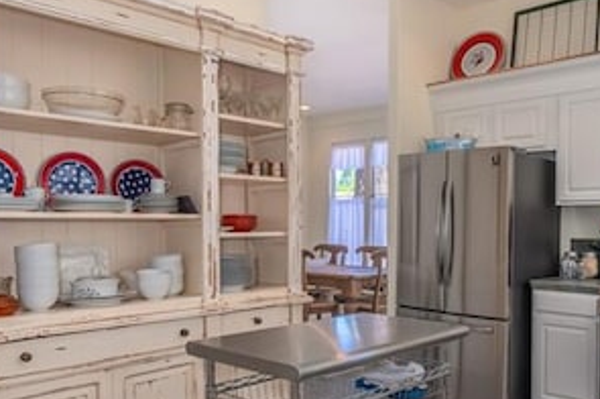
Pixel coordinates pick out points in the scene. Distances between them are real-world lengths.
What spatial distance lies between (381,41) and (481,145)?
196 cm

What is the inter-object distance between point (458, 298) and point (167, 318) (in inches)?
76.1

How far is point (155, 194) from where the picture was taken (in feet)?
8.91

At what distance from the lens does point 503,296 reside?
3415 mm

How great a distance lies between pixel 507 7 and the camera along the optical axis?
14.1ft

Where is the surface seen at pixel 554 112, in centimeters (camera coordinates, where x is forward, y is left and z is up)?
(367, -171, 58)

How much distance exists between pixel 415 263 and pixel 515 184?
892 millimetres

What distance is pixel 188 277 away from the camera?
280 cm

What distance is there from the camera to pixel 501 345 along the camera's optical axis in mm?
3410

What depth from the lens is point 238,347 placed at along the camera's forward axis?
169cm

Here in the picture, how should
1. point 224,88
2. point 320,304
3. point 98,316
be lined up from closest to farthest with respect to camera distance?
point 98,316 → point 224,88 → point 320,304

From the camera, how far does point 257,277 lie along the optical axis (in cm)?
323

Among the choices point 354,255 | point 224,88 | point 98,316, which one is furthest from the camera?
point 354,255

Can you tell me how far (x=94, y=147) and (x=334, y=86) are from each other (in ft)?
16.0

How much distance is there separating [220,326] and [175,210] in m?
0.57

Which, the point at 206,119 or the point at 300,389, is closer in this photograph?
the point at 300,389

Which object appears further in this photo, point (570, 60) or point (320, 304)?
point (320, 304)

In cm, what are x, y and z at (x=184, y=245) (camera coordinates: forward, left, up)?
(284, 52, -23)

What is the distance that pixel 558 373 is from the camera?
3.31 m

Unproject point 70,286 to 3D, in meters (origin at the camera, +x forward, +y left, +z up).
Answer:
(2.60, 0.94, -0.38)

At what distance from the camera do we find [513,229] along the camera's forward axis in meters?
3.42

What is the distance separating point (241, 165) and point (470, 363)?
1.94m
